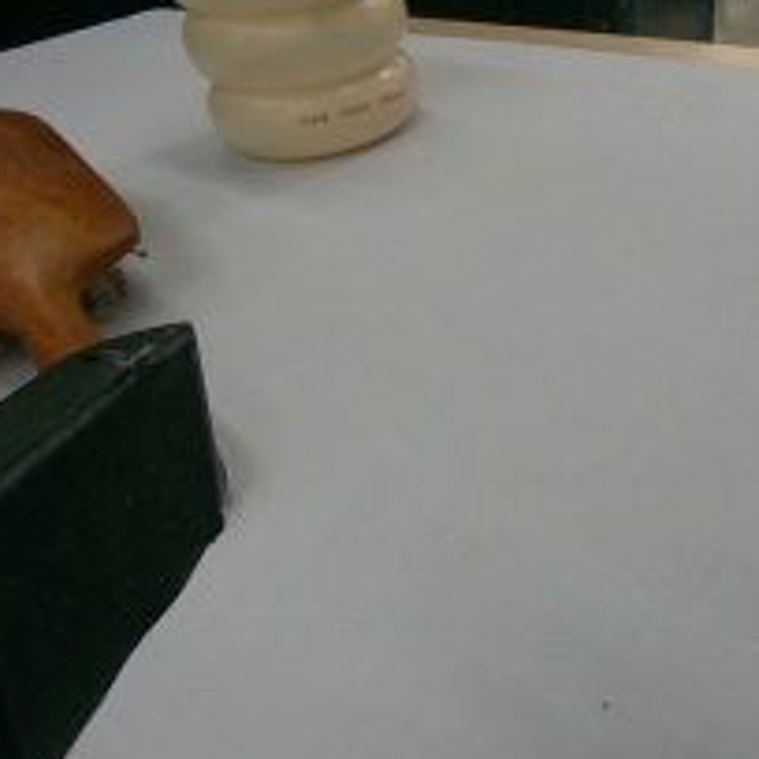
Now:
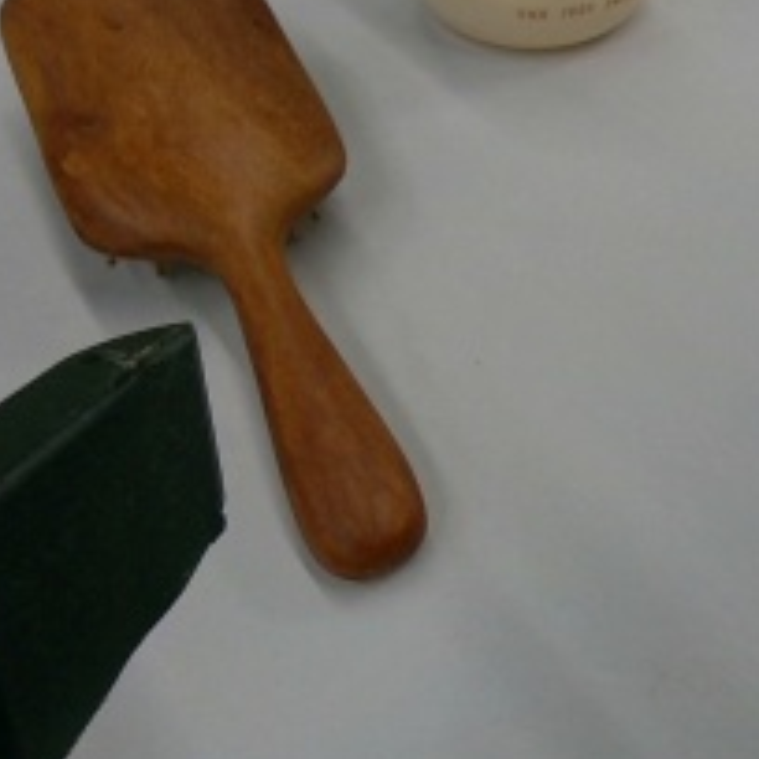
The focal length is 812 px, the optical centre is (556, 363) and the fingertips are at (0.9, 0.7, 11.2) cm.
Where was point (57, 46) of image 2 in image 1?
out of view
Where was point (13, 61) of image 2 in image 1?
out of view
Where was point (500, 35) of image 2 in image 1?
[291, 148]
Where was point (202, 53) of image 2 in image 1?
out of view
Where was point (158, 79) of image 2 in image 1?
out of view
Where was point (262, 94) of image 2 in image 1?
[52, 187]
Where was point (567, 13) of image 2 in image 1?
[345, 112]
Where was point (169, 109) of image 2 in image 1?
out of view
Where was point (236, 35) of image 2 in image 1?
[27, 155]
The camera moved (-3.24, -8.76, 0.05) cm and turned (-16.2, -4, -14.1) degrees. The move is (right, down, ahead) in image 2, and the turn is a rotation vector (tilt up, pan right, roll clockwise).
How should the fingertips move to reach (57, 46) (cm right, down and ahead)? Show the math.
Match in image 1: out of view, so can't triangulate
Estimated depth ≈ 24.8 cm
Right of the camera ≈ -15.4 cm
Down from the camera ≈ -9.8 cm
Offset = (right, down, depth) − fingertips = (-15.4, -9.8, 24.8) − (0.9, 0.7, 11.2) = (-16.3, -10.5, 13.6) cm
Would the fingertips close on that exact spot? no
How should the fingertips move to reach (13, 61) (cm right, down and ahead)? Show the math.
Match in image 1: out of view, so can't triangulate
Estimated depth ≈ 25.1 cm
Right of the camera ≈ -17.0 cm
Down from the camera ≈ -9.5 cm
Offset = (right, down, depth) − fingertips = (-17.0, -9.5, 25.1) − (0.9, 0.7, 11.2) = (-17.9, -10.2, 13.9) cm
Would the fingertips close on that exact spot? no
